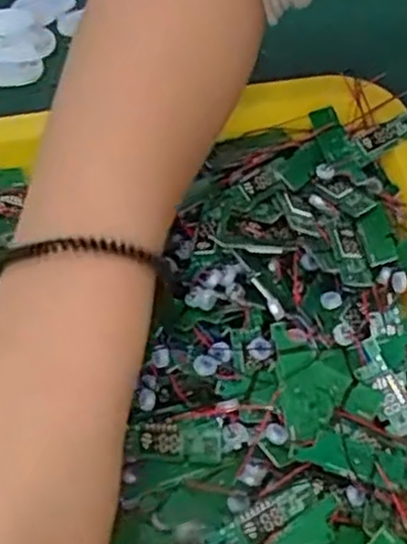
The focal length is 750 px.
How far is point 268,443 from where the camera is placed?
261 millimetres

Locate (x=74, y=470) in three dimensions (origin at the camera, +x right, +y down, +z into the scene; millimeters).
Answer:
(-37, 57, 215)

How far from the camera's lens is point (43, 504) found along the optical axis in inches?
8.32

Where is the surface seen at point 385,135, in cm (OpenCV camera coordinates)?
(8.1, -6.0, 32.9)

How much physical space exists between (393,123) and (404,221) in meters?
0.046

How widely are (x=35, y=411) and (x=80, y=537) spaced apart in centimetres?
4.2

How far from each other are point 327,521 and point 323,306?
81mm

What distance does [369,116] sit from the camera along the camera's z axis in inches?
13.22

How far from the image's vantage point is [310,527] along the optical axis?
258mm

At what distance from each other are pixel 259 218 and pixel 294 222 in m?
0.019

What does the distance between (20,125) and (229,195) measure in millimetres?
101

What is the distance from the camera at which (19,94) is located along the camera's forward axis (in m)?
0.386

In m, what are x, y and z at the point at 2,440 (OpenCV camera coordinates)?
(-0.055, 0.046, 0.206)

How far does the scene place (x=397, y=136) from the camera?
1.080ft

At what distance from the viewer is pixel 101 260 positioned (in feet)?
0.719

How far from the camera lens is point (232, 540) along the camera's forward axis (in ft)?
0.844

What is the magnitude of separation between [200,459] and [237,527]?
26 millimetres

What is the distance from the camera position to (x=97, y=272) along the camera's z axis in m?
0.218
